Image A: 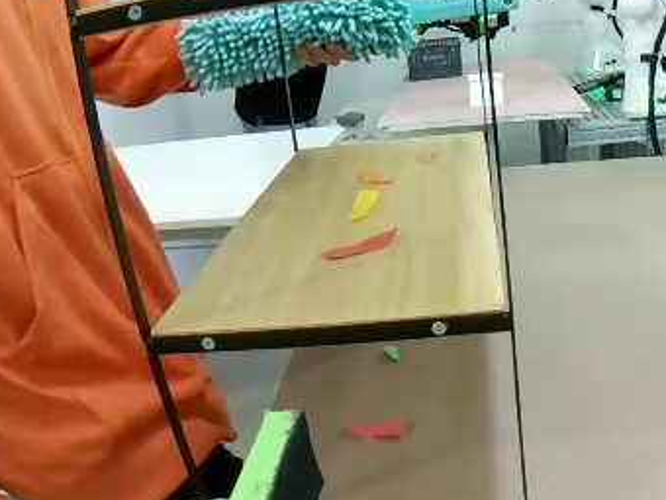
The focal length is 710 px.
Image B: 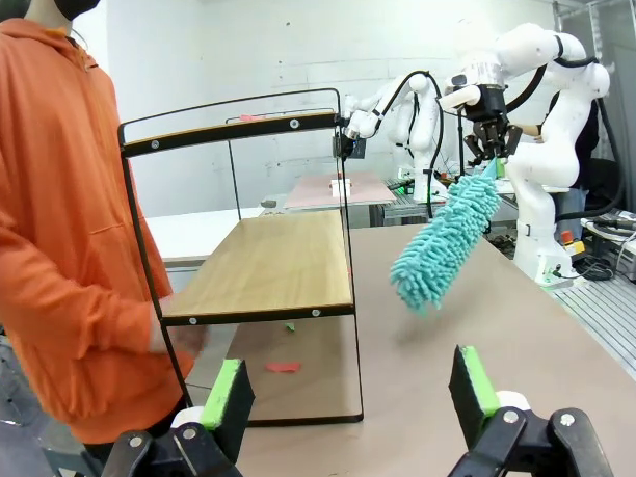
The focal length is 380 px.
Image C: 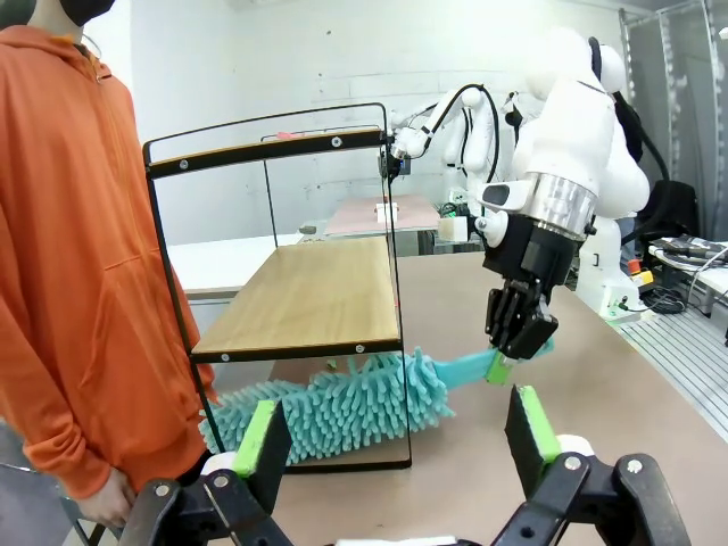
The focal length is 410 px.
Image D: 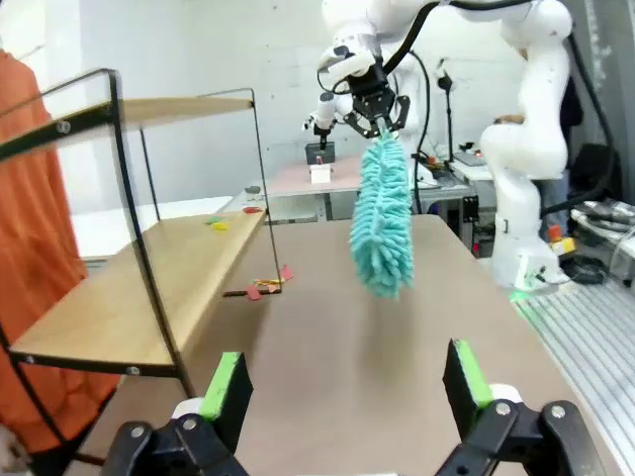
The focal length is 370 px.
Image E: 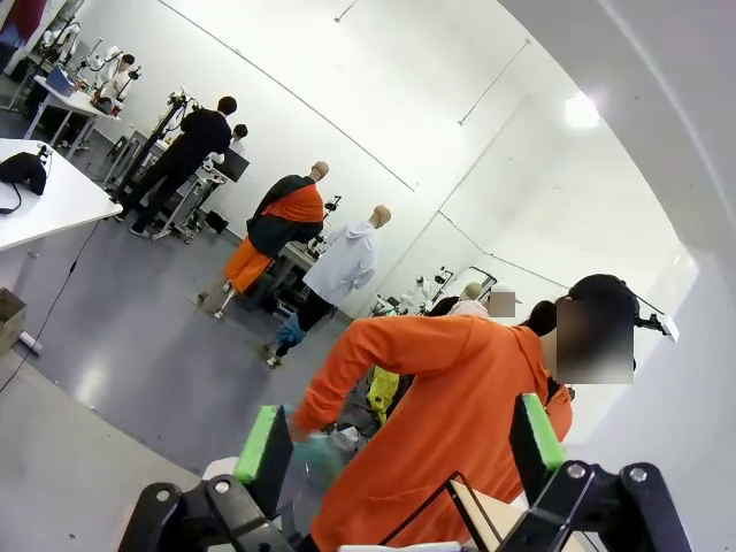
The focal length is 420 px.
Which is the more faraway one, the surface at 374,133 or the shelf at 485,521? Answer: the surface at 374,133
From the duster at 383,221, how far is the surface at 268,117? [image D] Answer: 129.7 in
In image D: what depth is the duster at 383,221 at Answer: 15.2 in
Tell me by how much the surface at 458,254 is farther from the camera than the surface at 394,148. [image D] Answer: 8.6 in
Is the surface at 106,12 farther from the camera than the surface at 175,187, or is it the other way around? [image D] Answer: the surface at 175,187
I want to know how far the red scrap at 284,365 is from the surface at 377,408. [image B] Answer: 6.5 in
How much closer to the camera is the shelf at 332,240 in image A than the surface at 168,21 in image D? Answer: 82.4 in
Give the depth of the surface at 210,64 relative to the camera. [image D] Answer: 126.9 in
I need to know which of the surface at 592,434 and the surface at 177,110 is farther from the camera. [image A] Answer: the surface at 177,110
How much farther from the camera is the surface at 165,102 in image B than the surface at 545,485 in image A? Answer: 79.1 in
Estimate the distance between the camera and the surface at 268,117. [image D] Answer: 134.7 in
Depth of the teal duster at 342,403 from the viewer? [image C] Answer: 16.5 in
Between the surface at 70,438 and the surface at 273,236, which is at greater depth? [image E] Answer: the surface at 273,236
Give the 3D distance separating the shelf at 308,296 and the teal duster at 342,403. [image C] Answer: 5.3 in
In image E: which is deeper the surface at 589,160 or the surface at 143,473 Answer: the surface at 589,160
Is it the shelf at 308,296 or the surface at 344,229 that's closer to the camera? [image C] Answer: the shelf at 308,296
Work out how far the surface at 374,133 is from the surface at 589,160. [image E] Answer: 124.5 in
